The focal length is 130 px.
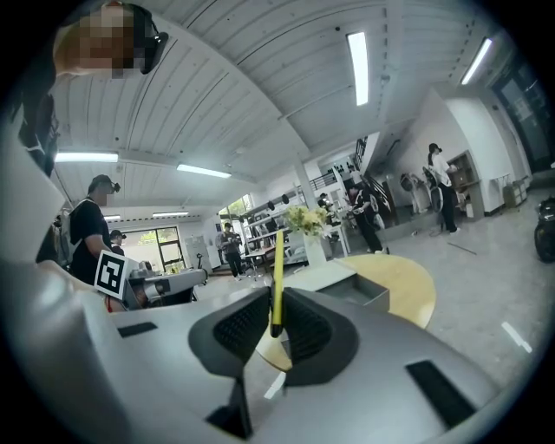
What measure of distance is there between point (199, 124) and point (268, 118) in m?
1.216

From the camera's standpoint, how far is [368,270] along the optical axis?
0.458 meters

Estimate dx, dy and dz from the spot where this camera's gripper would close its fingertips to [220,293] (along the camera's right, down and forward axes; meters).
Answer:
(-1.426, 1.699, 2.707)

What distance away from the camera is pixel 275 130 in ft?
7.794

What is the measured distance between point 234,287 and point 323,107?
4.533m

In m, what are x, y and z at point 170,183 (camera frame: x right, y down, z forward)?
(-2.795, -1.006, 2.705)

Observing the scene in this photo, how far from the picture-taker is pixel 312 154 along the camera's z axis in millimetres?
3271

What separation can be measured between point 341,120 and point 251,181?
304.5cm

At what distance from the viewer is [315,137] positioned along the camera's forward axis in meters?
2.894

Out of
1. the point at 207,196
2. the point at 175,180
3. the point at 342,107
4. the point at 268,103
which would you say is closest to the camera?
the point at 268,103

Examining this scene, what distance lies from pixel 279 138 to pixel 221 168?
1662mm

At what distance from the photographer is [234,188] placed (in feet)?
14.446

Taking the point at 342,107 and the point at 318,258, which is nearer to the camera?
the point at 318,258

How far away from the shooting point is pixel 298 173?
3.491 m

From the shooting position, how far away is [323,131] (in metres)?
2.709

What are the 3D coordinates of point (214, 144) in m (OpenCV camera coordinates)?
(-1.285, -1.561, 2.216)

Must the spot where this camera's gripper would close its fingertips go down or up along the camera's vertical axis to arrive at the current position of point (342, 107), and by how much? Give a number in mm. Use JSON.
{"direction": "up", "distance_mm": 2404}

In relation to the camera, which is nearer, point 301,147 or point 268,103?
point 268,103

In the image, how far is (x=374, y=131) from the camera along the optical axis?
2.456 meters

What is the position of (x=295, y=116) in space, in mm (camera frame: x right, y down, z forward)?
(316, -2051, 2102)

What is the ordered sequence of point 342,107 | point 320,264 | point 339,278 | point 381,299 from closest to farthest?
point 381,299 < point 339,278 < point 320,264 < point 342,107

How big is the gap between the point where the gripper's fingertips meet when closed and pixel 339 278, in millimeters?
308

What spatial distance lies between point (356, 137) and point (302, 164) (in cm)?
163.9

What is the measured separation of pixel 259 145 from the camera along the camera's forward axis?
2.717 metres

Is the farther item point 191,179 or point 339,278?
point 191,179

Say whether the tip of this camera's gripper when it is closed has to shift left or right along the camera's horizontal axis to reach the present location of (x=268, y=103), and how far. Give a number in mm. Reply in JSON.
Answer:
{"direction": "left", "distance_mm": 148}

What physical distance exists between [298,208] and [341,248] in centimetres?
335.4
